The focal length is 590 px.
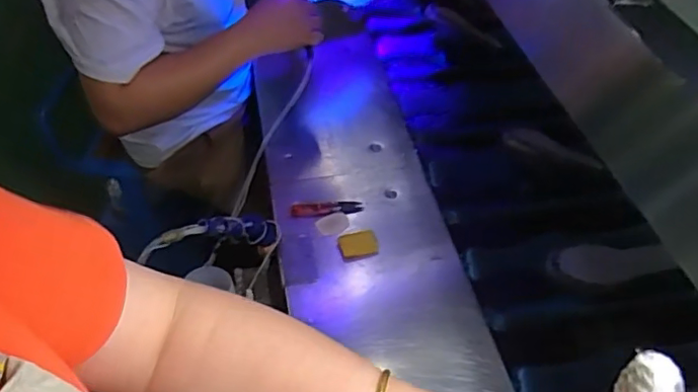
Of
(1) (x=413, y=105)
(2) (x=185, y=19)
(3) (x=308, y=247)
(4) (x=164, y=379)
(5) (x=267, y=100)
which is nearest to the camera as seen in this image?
(4) (x=164, y=379)

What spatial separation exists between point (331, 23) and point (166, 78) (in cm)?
37.9

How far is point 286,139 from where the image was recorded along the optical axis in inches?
38.37

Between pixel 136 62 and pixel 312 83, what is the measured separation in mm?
320

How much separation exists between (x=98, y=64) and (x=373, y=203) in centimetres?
43.7

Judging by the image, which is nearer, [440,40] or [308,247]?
[308,247]

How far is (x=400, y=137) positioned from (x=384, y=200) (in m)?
0.149

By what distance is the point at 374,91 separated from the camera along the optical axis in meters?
1.081

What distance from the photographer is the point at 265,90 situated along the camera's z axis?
1.071 m

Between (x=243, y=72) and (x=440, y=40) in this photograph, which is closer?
(x=243, y=72)

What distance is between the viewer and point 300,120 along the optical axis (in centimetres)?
101.2

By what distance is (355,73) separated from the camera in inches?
44.64

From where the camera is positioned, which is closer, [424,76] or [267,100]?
[267,100]

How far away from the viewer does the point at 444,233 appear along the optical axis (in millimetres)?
848

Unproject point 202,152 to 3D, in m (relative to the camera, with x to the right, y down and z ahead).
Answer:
(-0.280, -0.083, 1.120)

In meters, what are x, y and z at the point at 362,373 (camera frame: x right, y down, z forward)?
(0.007, 0.096, 0.321)

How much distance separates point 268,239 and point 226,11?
44.4 centimetres

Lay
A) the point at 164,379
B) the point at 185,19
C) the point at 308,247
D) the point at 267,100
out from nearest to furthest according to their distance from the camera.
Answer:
the point at 164,379 < the point at 308,247 < the point at 185,19 < the point at 267,100

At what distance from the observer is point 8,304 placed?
213 mm

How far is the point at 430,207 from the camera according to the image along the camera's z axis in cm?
87.7

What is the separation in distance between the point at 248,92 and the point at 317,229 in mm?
435

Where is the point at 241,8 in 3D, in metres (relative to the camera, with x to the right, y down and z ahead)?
(-0.193, -0.335, 1.064)

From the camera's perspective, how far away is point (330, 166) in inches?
37.89
